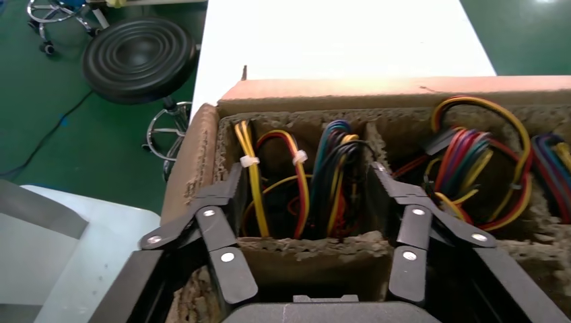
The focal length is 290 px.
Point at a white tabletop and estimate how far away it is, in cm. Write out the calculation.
Position in the image: (337, 34)
Edges: (200, 59), (469, 21)
Apparent size = sqrt((469 - 200)^2 + (59 - 21)^2) = 272 px
True size: about 61.7 cm
Distance from the camera = focal length * true size / apparent size = 290 * 61.7 / 272 = 65.8 cm
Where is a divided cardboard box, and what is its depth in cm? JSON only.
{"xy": [316, 258], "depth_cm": 15.9}
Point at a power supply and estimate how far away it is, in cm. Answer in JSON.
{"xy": [332, 182], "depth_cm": 16.4}
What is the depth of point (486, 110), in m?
0.192
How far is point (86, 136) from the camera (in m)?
1.350
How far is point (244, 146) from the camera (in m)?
0.161
